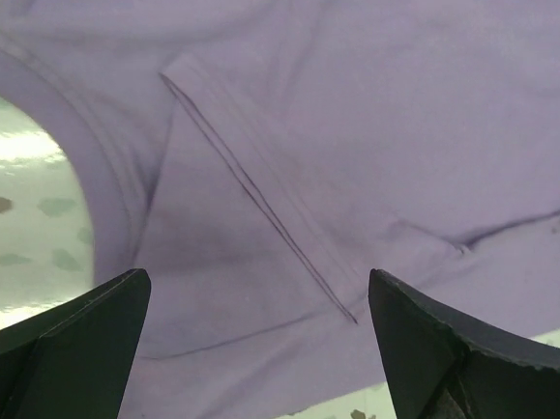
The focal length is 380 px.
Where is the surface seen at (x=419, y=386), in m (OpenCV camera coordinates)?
(0.036, 0.046, 0.097)

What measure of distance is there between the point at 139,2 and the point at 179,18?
0.068ft

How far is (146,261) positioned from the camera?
20.9cm

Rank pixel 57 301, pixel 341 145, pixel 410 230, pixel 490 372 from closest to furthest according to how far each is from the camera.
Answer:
pixel 490 372
pixel 57 301
pixel 341 145
pixel 410 230

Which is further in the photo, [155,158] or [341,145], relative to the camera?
[341,145]

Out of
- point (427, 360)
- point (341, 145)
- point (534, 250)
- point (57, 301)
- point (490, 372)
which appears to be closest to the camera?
point (490, 372)

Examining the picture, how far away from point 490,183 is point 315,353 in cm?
17.9

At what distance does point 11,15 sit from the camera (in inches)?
6.98

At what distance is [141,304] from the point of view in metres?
0.138

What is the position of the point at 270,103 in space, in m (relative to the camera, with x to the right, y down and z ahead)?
(-0.006, -0.062, 0.222)

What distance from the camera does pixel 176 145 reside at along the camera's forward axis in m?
0.208

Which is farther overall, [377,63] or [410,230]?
[410,230]

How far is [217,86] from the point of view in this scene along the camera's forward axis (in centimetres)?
21.1

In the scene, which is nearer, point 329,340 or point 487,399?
point 487,399

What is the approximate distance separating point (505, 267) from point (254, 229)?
0.207 meters

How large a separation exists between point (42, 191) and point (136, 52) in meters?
0.087

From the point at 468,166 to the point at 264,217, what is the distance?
15.6 centimetres

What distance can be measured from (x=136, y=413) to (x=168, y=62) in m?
0.201

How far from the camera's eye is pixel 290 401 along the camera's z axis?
0.812ft

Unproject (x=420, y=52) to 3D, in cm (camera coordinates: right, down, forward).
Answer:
(9.3, -10.4, 24.9)

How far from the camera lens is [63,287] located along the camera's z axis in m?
0.197

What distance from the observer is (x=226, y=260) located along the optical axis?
0.224m

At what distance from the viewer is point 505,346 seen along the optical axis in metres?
0.074
